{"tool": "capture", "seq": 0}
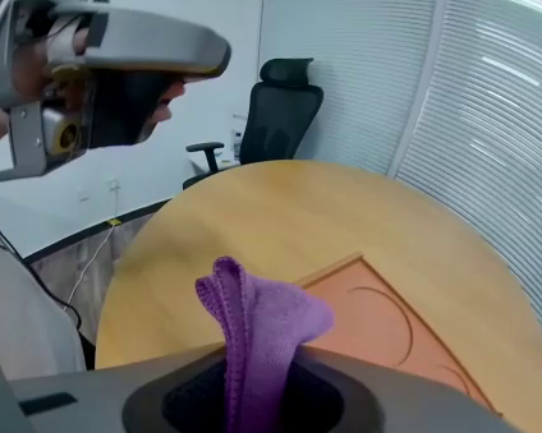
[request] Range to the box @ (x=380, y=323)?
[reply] 15.2cm.
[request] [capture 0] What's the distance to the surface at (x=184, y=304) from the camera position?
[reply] 21.7cm.
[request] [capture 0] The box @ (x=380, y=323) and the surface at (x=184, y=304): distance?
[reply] 22.8cm.
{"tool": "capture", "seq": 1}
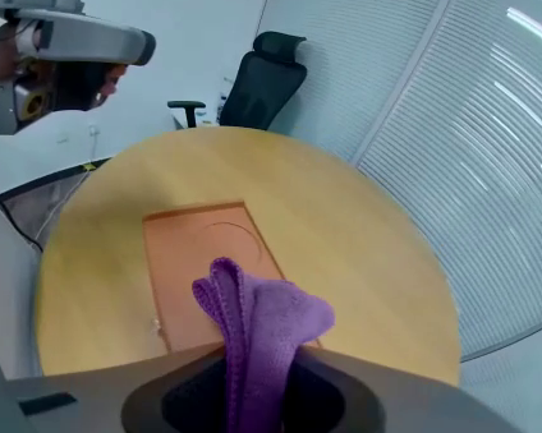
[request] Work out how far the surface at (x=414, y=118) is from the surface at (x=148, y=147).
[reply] 95.4cm.
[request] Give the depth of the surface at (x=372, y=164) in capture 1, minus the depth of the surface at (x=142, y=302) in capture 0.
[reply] 65.9cm.
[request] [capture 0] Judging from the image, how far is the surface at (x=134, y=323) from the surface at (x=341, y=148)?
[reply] 116.6cm.
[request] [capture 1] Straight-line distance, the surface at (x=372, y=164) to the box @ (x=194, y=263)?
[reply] 92.6cm.
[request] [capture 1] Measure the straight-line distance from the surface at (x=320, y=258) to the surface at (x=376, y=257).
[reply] 17.2cm.
